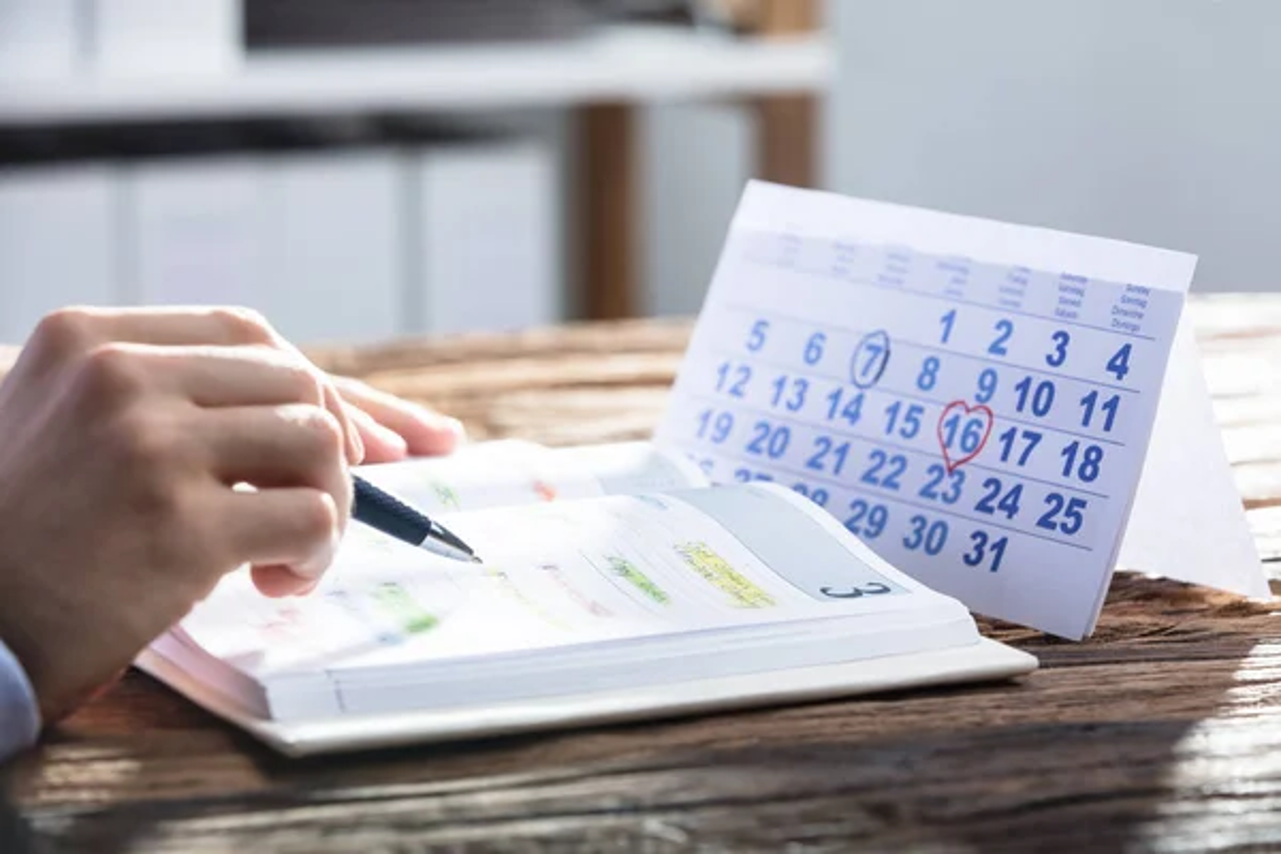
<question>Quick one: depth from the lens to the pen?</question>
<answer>Approximately 786 millimetres</answer>
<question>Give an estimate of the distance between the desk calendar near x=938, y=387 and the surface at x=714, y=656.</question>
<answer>Approximately 153 millimetres</answer>
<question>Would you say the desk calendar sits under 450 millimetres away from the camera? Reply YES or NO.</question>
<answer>NO</answer>
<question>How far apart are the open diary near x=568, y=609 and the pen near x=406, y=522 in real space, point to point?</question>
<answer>Approximately 53 millimetres</answer>
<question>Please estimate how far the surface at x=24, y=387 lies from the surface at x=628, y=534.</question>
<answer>Approximately 154 millimetres</answer>
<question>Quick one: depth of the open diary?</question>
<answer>Approximately 758 millimetres</answer>
